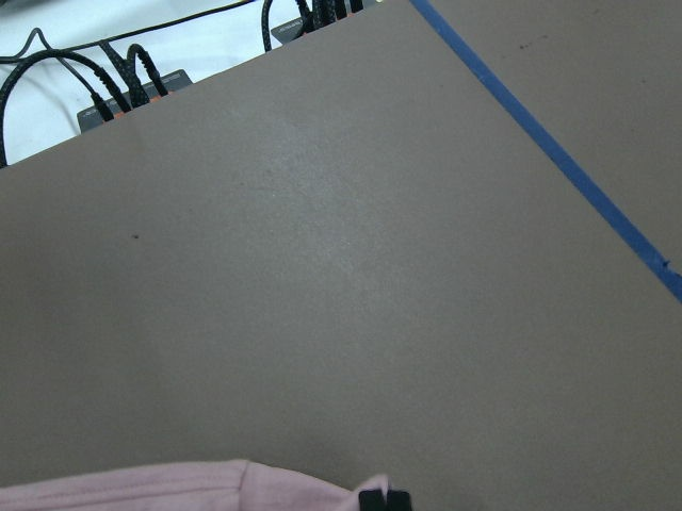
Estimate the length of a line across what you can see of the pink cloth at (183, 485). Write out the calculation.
True span: about 15.7 cm
Opposite edges: (10, 485), (391, 485)
Span in the image = 391 - 10 = 381 px
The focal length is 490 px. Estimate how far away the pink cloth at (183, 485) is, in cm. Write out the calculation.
Depth = focal length * true span / span in the image = 490 * 15.7 / 381 = 20.2 cm
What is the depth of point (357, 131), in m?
0.277
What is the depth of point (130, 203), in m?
0.259
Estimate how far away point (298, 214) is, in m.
0.254
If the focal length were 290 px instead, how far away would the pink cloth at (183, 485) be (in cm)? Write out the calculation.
Depth = focal length * true span / span in the image = 290 * 15.7 / 381 = 12.0 cm
